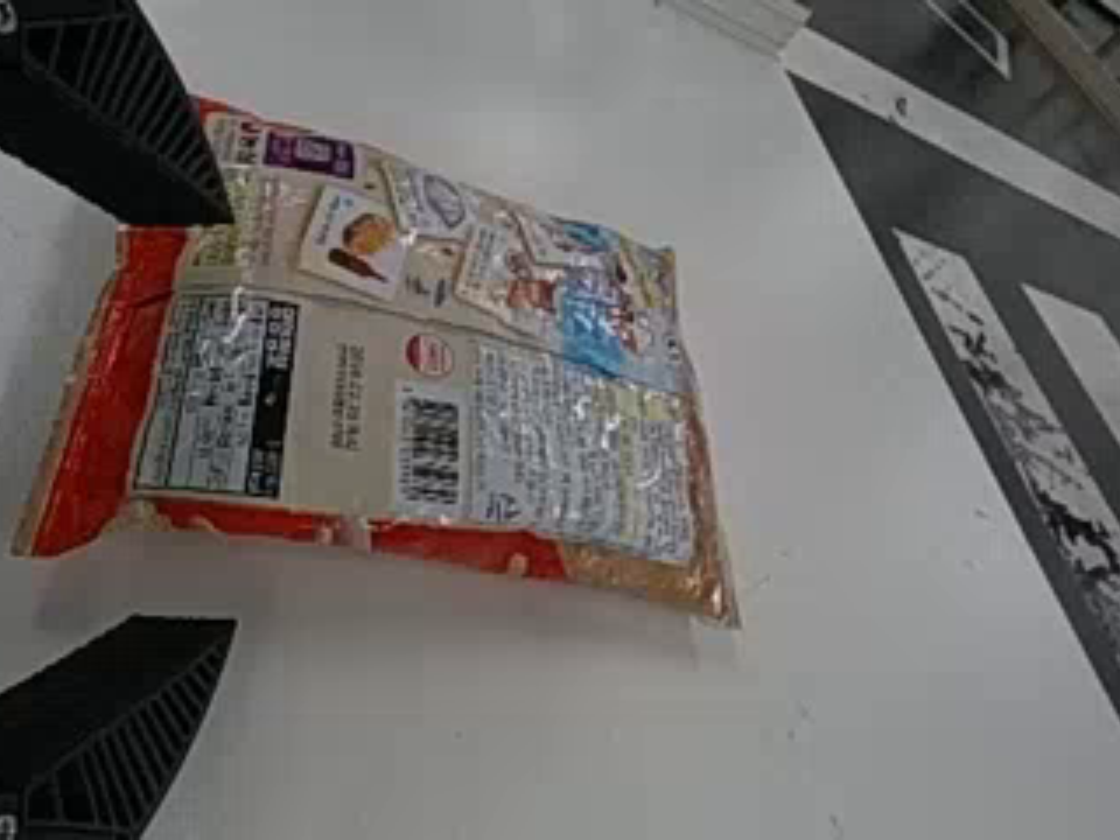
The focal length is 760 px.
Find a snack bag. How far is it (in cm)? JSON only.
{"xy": [383, 376], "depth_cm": 21.9}
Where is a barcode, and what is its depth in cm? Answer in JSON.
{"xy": [428, 453], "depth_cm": 21.6}
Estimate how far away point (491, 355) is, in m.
0.24
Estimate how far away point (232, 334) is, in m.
0.21
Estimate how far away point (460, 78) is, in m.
0.42
